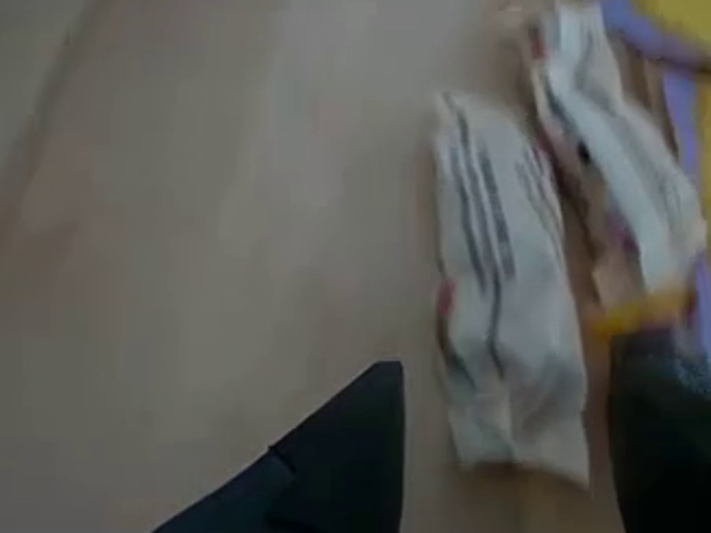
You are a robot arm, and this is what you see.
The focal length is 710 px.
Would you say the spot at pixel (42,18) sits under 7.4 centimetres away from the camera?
no

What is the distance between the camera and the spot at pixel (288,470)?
7.1 centimetres

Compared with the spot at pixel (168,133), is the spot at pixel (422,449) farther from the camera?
no

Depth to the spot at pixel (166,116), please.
15.7 centimetres

